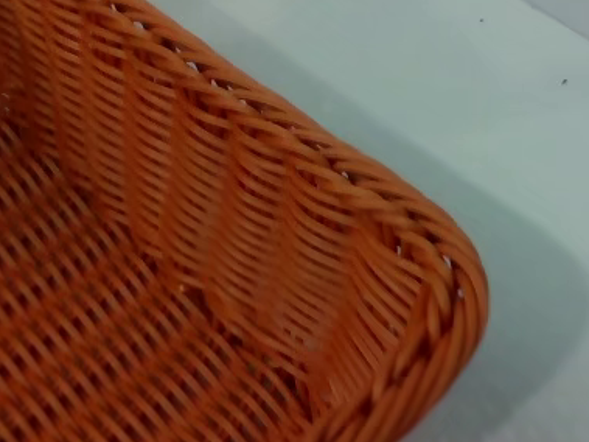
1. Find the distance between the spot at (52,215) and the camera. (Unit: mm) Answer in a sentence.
The spot at (52,215) is at a depth of 419 mm.
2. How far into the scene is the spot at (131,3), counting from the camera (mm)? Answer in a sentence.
From the lens, the spot at (131,3) is about 357 mm away.
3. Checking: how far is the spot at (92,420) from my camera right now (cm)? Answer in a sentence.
From the viewpoint of this photo, the spot at (92,420) is 36 cm away.
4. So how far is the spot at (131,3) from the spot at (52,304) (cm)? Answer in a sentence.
The distance of the spot at (131,3) from the spot at (52,304) is about 13 cm.
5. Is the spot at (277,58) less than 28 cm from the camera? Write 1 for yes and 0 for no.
0
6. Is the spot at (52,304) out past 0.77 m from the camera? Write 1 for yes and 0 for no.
0
